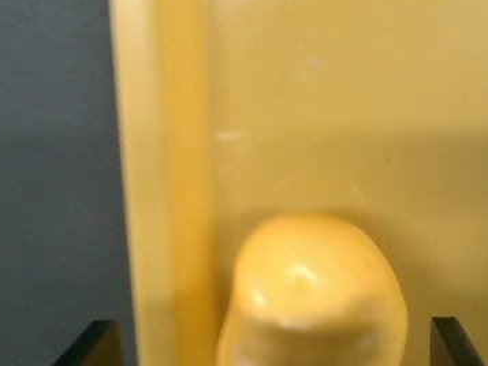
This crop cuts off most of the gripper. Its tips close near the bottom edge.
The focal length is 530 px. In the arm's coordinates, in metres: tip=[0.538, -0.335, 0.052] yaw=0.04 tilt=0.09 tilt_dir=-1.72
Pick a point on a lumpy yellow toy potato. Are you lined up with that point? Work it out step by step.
Lumpy yellow toy potato: at (309, 336)
Spot straight below the gripper: (281, 321)
Offset right in the image ≈ 0.009 m
Offset up in the image ≈ -0.004 m
Image right, in the arm's axes = (cos(yaw), sin(yaw)) = (cos(0.04), sin(0.04)) = (0.999, 0.040)
Image up, in the arm's axes = (-sin(yaw), cos(yaw)) = (-0.040, 0.999)
Move = offset right * image right + offset up * image up = 0.009 * (0.999, 0.040) + (-0.004) * (-0.040, 0.999) = (0.009, -0.004) m
Goal = tip + move = (0.538, -0.335) + (0.009, -0.004) = (0.547, -0.339) m
Length of the move = sqrt(0.009^2 + (-0.004)^2) = 0.010 m
Lined up (within 0.02 m)? 0.010 < 0.02, so yes
